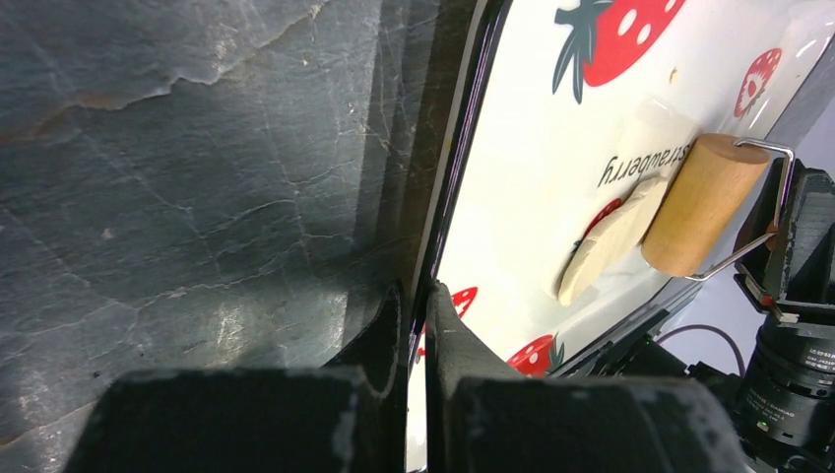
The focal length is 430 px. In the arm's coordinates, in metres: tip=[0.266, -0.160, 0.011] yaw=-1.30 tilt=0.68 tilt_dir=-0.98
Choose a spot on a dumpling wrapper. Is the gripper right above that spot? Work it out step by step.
Dumpling wrapper: pixel (615, 236)
Going straight down, the gripper lands at: (407, 280)
Offset right in the image ≈ 0.144 m
Offset up in the image ≈ -0.046 m (measured parallel to the ground, though from here the point appears above the landing spot)
Image right, in the arm's axes = (cos(yaw), sin(yaw)) = (cos(-1.30), sin(-1.30)) = (0.267, -0.964)
Image up, in the arm's axes = (-sin(yaw), cos(yaw)) = (0.964, 0.267)
Move = offset right × image right + offset up × image up = 0.144 × (0.267, -0.964) + (-0.046) × (0.964, 0.267) = (-0.006, -0.151) m
Target = tip + move = (0.266, -0.160) + (-0.006, -0.151) = (0.260, -0.311) m
Length of the move = √((-0.006)² + (-0.151)²) = 0.151 m
Lined up (within 0.02 m)? 0.151 ≥ 0.02, so no
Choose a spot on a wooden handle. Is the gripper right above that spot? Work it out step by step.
Wooden handle: pixel (723, 168)
Going straight down, the gripper lands at: (407, 280)
Offset right in the image ≈ 0.209 m
Offset up in the image ≈ -0.016 m (measured parallel to the ground, though from here the point appears above the landing spot)
Image right, in the arm's axes = (cos(yaw), sin(yaw)) = (cos(-1.30), sin(-1.30)) = (0.267, -0.964)
Image up, in the arm's axes = (-sin(yaw), cos(yaw)) = (0.964, 0.267)
Move = offset right × image right + offset up × image up = 0.209 × (0.267, -0.964) + (-0.016) × (0.964, 0.267) = (0.040, -0.206) m
Target = tip + move = (0.266, -0.160) + (0.040, -0.206) = (0.306, -0.366) m
Length of the move = √(0.040² + (-0.206)²) = 0.210 m
Lined up (within 0.02 m)? 0.210 ≥ 0.02, so no
